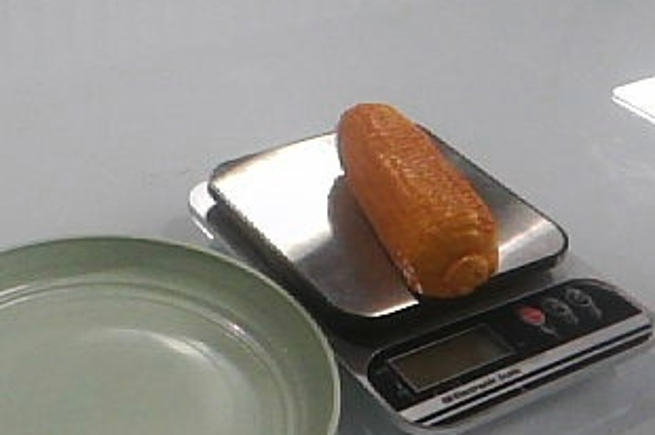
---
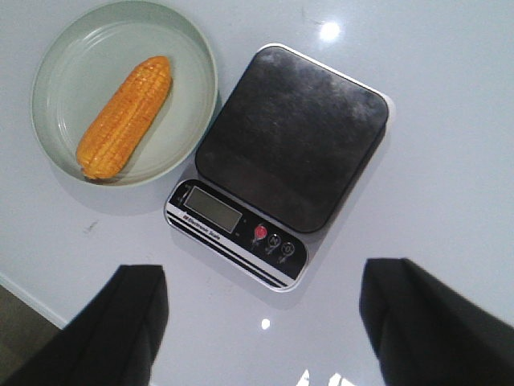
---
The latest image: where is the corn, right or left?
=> Left.
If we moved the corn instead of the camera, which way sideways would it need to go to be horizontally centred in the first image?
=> Left.
